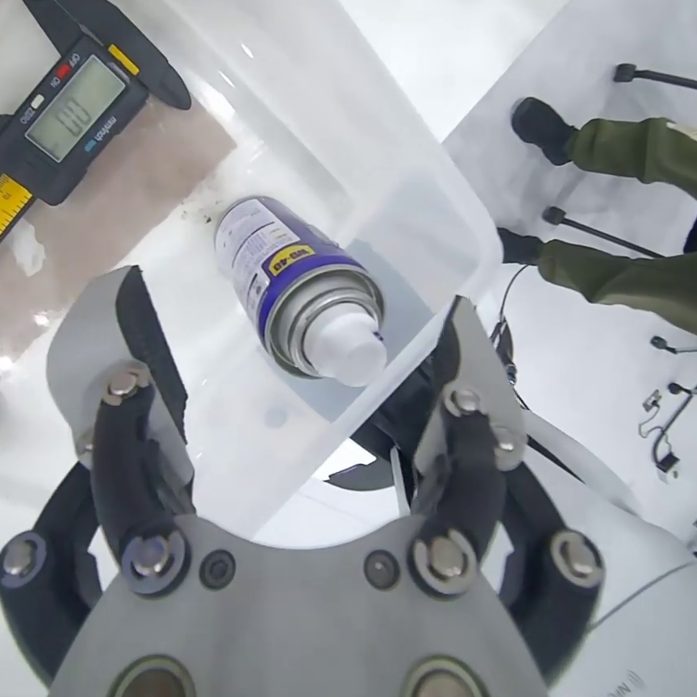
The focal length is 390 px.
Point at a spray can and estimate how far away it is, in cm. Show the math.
Position in the image: (312, 303)
Edges: (255, 327), (350, 256)
Apparent size = sqrt((350 - 255)^2 + (327 - 256)^2) = 119 px
True size ≈ 3.8 cm
Distance from the camera = focal length * true size / apparent size = 390 * 3.8 / 119 = 12.5 cm
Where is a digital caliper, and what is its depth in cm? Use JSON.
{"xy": [43, 147], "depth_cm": 14.2}
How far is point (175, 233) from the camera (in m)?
0.189
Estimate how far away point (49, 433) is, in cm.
21.1
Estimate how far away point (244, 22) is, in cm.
16.3
